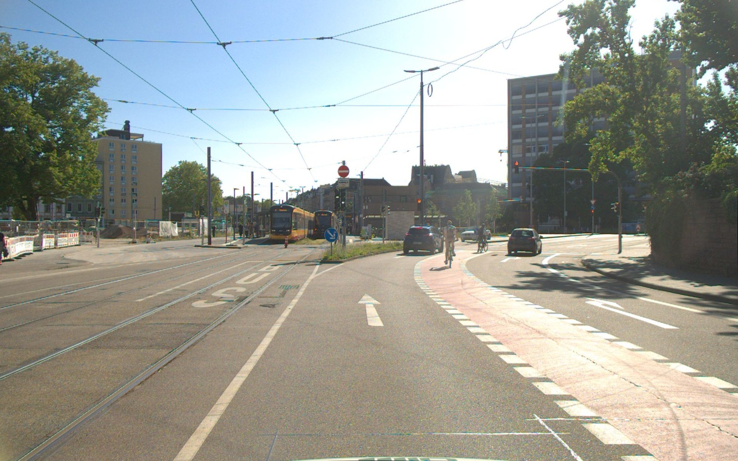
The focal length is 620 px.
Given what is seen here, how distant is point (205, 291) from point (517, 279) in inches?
393

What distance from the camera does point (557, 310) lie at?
11961 millimetres

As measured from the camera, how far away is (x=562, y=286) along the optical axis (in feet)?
57.2

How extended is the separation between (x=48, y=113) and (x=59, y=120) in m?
2.96

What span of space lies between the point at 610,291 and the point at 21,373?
13774 millimetres

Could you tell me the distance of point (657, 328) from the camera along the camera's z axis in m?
9.92

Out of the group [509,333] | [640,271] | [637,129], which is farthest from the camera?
[637,129]

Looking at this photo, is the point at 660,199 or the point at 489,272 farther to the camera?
the point at 660,199

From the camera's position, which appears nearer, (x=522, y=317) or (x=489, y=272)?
(x=522, y=317)

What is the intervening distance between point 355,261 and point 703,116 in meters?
23.1

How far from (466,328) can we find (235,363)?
3.98 meters

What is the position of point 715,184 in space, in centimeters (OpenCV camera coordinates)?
(1155, -138, 2107)

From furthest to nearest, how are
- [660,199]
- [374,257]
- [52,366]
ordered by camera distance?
[374,257]
[660,199]
[52,366]

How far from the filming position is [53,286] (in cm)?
1612

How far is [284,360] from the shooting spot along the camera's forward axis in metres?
7.18

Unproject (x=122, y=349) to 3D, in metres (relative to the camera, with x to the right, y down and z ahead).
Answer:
(-3.17, 1.47, 7.80)

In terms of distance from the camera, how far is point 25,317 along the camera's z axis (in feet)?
35.1

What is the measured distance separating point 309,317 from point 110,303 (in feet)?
14.8

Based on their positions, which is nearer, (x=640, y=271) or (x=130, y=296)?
(x=130, y=296)

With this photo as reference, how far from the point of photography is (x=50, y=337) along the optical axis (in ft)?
27.9

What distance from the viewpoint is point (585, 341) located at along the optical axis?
28.4 feet

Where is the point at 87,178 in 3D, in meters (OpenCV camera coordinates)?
(-33.99, -5.48, 73.42)

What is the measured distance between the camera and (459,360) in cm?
734
